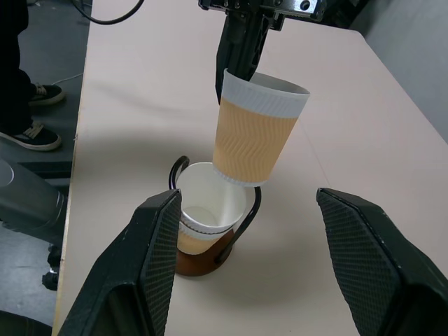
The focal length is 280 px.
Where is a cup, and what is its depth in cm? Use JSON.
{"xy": [260, 110], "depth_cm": 20.1}
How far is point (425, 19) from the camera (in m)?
1.029
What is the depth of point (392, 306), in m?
0.061
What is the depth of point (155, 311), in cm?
6.6
